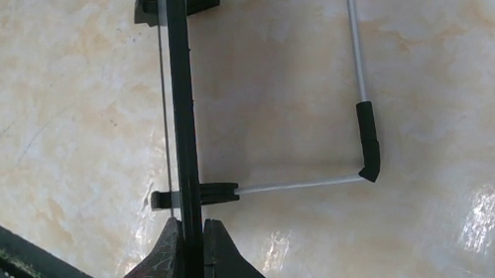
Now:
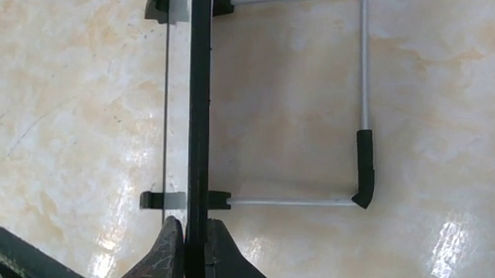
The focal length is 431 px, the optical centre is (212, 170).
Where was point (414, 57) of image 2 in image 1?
[395, 37]
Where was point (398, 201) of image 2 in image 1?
[388, 184]
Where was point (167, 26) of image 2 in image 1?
[157, 27]
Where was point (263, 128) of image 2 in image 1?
[252, 121]
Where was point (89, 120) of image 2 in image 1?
[88, 126]
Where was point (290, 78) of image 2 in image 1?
[274, 70]
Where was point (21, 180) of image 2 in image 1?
[30, 188]
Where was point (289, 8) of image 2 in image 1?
out of view
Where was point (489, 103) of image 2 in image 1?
[474, 79]
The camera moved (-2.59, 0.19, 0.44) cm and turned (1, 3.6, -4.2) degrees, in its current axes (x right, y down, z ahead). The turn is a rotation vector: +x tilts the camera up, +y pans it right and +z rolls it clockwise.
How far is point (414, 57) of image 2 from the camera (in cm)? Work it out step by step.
Match in image 1: (395, 37)
Lens distortion: small
With the camera's turn undone = (395, 37) rotated by (-1, -3.6, 4.2) degrees = (372, 61)
Shift in x = 372 - 414 = -42 px
Pixels from centre = 372 - 212 = 160 px
Depth = (focal length * move right - pixels from centre * move ahead) / shift = (431 * (-2.59) - 160 * 0.44) / (-42) = (-1116.29 - 70.4) / (-42) = -1186.69 / (-42) = 28.3 cm
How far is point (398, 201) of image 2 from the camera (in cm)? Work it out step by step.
Match in image 1: (388, 184)
Lens distortion: small
With the camera's turn undone = (388, 184) rotated by (-1, -3.6, 4.2) degrees = (356, 203)
Shift in x = 356 - 398 = -42 px
Pixels from centre = 356 - 212 = 144 px
Depth = (focal length * move right - pixels from centre * move ahead) / shift = (431 * (-2.59) - 144 * 0.44) / (-42) = (-1116.29 - 63.36) / (-42) = -1179.65 / (-42) = 28.1 cm
